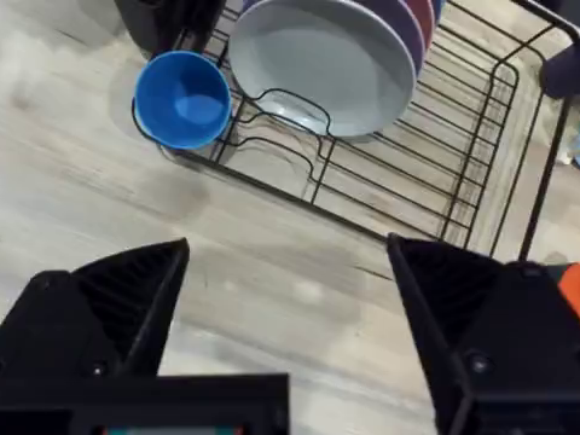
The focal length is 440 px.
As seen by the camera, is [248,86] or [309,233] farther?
[309,233]

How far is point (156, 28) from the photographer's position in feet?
1.212

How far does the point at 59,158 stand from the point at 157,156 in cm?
9.3

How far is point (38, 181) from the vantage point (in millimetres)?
423

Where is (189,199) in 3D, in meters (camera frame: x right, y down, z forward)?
(-0.105, -0.018, 0.457)

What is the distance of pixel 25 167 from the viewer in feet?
1.380

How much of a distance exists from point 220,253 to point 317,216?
0.113 metres

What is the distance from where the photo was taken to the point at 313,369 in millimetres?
479

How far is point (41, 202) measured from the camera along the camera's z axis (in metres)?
0.422

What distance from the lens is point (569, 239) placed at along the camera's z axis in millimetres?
575

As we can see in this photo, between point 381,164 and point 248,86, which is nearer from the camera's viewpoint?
point 248,86

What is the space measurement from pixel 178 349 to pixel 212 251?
0.340ft

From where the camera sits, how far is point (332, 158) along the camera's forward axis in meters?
0.498

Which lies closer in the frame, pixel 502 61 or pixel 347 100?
pixel 347 100

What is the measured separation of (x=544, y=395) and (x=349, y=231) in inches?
15.53

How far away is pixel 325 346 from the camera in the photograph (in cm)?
48.4

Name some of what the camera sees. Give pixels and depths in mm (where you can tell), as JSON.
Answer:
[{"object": "black wire rack", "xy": [458, 157]}, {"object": "light blue cup", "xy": [181, 99], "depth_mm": 440}]

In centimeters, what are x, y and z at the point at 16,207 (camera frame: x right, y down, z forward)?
(-26.1, -1.0, 41.7)
